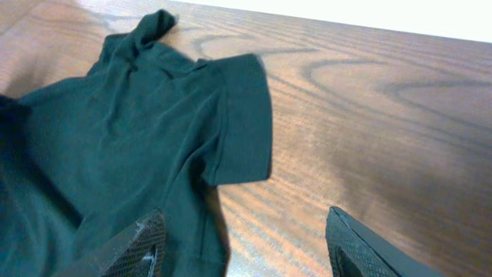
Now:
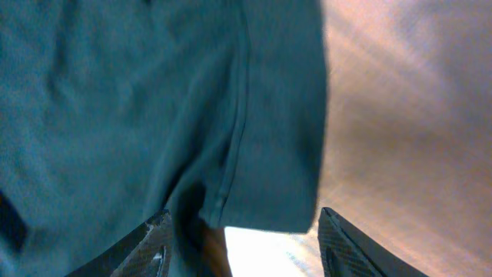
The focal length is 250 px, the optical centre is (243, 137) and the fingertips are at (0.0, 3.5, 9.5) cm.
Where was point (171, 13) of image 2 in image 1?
[185, 81]
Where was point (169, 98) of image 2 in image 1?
[184, 120]
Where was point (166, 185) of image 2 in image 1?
[180, 163]
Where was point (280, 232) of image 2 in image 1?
[251, 182]
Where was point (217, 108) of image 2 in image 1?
[211, 121]
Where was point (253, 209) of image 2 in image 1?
[234, 171]
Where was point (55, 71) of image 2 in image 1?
[112, 118]
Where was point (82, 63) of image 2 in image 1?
[130, 111]
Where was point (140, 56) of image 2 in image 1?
[165, 104]
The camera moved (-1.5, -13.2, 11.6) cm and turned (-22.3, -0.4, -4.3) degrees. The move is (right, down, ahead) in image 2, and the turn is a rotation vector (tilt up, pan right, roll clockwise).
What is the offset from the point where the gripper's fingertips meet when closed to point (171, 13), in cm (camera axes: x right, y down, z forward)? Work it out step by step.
Match in image 1: (185, 81)
Lens distortion: small
Without the rotation = (185, 81) rotated by (22.3, 0.4, 4.3) degrees = (185, -43)
Shift in y = -43 - 13 = -56 px
Pixels from centre = -43 - 137 = -180 px
Depth = (focal length * move down - pixels from centre * move ahead) / shift = (250 * (-13.2) - (-180) * 11.6) / (-56) = (-3300 - (-2088)) / (-56) = -1212 / (-56) = 21.6 cm
Right of the camera = (x - centre x) * depth / focal length = (171 - 243) * 21.6 / 250 = -6.2 cm
Down from the camera = (y - centre y) * depth / focal length = (13 - 137) * 21.6 / 250 = -10.7 cm
From the fingertips = (right, down, depth) - fingertips = (-6.2, -10.7, 21.6) - (0.0, 3.5, 9.5) = (-6.2, -14.2, 12.1) cm
Would closing now pinch that exact spot? no
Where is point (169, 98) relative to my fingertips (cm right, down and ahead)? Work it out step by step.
Match in image 1: (184, 120)
Lens distortion: small
Without the rotation = (184, 120) rotated by (22.3, 0.4, 4.3) degrees = (185, 9)
Shift in y = 9 - 98 = -89 px
Pixels from centre = 9 - 137 = -128 px
Depth = (focal length * move down - pixels from centre * move ahead) / shift = (250 * (-13.2) - (-128) * 11.6) / (-89) = (-3300 - (-1484.8)) / (-89) = -1815.2 / (-89) = 20.4 cm
Right of the camera = (x - centre x) * depth / focal length = (169 - 243) * 20.4 / 250 = -6.0 cm
Down from the camera = (y - centre y) * depth / focal length = (98 - 137) * 20.4 / 250 = -3.2 cm
From the fingertips = (right, down, depth) - fingertips = (-6.0, -3.2, 20.4) - (0.0, 3.5, 9.5) = (-6.0, -6.7, 10.9) cm
Would closing now pinch that exact spot? no
